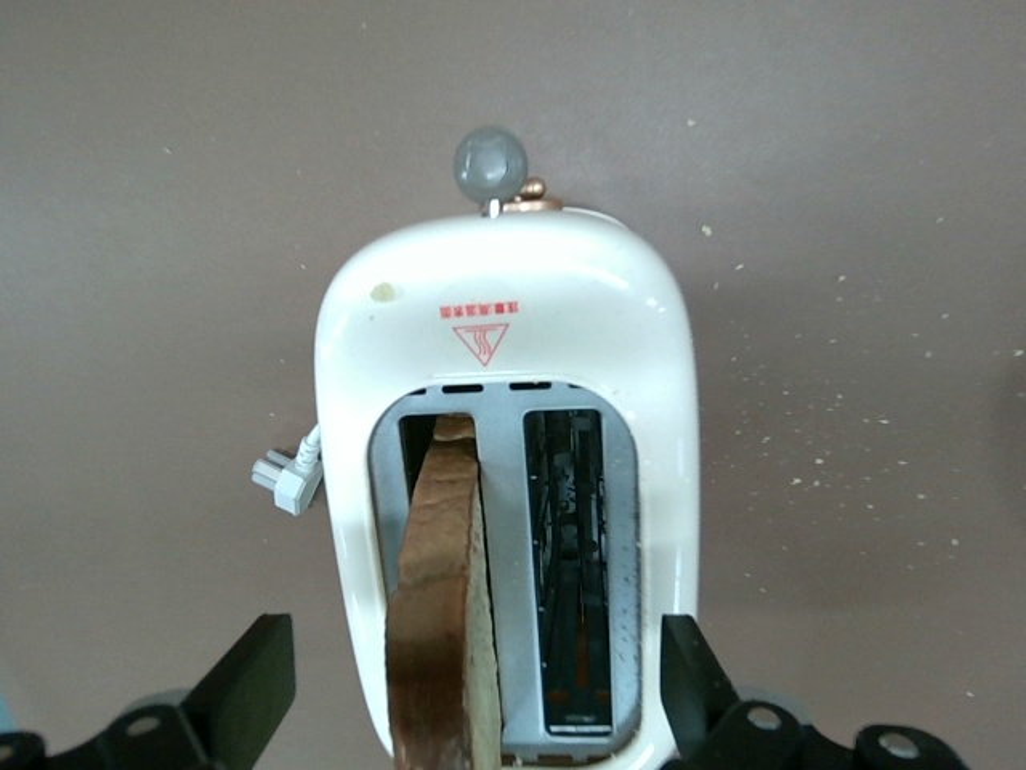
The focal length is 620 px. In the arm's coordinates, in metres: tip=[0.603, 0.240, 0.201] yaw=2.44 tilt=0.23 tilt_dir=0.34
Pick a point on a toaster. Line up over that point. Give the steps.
Toaster: at (510, 482)
Where the gripper would land: (478, 626)
Error right in the picture ≈ 0.001 m
Error up in the picture ≈ 0.016 m
Picture right, in the arm's axes = (cos(yaw), sin(yaw)) = (cos(2.44), sin(2.44)) = (-0.764, 0.645)
Picture up, in the arm's axes = (-sin(yaw), cos(yaw)) = (-0.645, -0.764)
Move = error right × picture right + error up × picture up = 0.001 × (-0.764, 0.645) + 0.016 × (-0.645, -0.764) = (-0.011, -0.012) m
New position = tip + move = (0.603, 0.240) + (-0.011, -0.012) = (0.592, 0.228) m
Length of the move = √((-0.011)² + (-0.012)²) = 0.016 m
Lined up before the move (within 0.02 m)? 0.016 < 0.02, so yes
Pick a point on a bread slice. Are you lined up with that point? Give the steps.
Bread slice: at (443, 602)
Where the gripper would land: (478, 626)
Error right in the picture ≈ -0.009 m
Error up in the picture ≈ 0.006 m
Picture right, in the arm's axes = (cos(yaw), sin(yaw)) = (cos(2.44), sin(2.44)) = (-0.764, 0.645)
Picture up, in the arm's axes = (-sin(yaw), cos(yaw)) = (-0.645, -0.764)
Move = error right × picture right + error up × picture up = -0.009 × (-0.764, 0.645) + 0.006 × (-0.645, -0.764) = (0.003, -0.010) m
New position = tip + move = (0.603, 0.240) + (0.003, -0.010) = (0.606, 0.230) m
Length of the move = √(0.003² + (-0.010)²) = 0.010 m
Lined up (within 0.02 m)? 0.010 < 0.02, so yes
